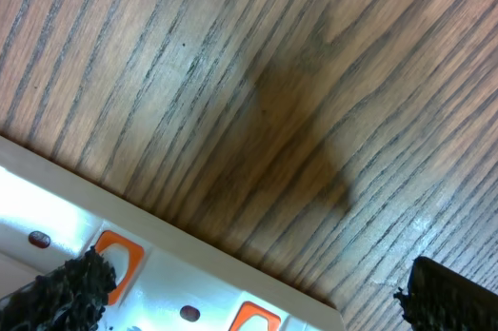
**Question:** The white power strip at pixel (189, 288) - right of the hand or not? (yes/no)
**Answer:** no

